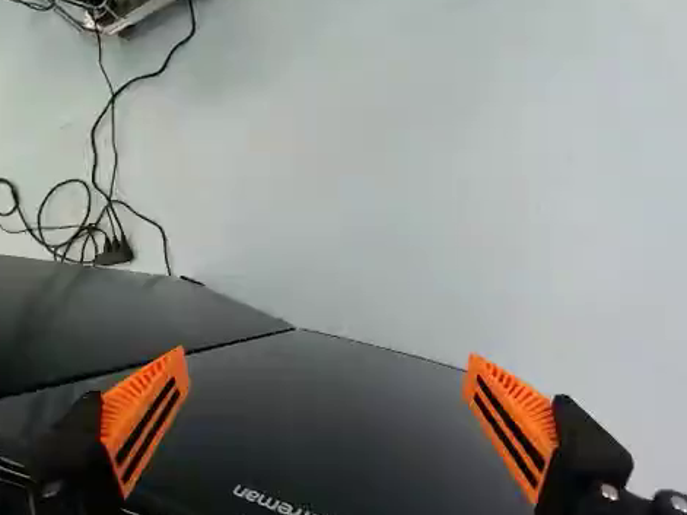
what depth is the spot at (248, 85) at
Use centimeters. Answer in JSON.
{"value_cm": 109.5}
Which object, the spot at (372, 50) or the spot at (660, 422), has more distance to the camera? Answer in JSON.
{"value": "spot at (372, 50)"}
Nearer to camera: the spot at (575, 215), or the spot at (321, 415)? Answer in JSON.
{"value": "spot at (321, 415)"}
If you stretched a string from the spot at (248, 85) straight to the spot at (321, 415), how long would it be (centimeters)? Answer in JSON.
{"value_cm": 105.7}
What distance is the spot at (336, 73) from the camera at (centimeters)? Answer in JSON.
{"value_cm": 104.6}
